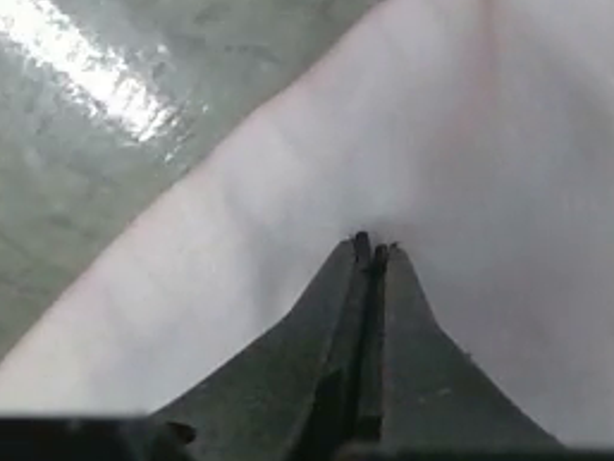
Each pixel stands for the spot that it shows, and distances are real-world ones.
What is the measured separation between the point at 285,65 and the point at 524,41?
0.037 m

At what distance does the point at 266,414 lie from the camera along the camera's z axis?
0.082 metres

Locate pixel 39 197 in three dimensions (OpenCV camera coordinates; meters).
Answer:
(-0.042, -0.006, 0.153)

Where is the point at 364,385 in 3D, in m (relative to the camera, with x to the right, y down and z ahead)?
(0.006, 0.015, 0.091)

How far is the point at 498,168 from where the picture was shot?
0.149 meters

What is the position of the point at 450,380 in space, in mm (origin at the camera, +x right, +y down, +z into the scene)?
(14, 14, 91)

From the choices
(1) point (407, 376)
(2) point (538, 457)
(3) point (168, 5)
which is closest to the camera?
(2) point (538, 457)

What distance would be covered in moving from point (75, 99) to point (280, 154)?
3.3cm

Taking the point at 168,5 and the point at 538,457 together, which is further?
the point at 168,5

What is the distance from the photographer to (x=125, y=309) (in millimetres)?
155

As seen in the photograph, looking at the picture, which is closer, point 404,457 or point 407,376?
point 404,457

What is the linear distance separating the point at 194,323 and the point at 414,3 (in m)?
0.062

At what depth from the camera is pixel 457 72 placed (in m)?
0.142

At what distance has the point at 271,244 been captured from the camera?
15.1cm

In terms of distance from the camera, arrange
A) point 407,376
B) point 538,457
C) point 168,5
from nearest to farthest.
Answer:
point 538,457 → point 407,376 → point 168,5

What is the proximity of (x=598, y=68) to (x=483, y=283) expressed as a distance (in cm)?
4.1

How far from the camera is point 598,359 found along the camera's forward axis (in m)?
0.161

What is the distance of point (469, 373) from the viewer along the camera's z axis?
93 millimetres

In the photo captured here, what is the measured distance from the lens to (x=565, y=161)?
147 millimetres

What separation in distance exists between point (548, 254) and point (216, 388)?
3.19 inches

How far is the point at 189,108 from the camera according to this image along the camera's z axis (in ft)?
0.482

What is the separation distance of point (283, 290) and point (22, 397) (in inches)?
1.84
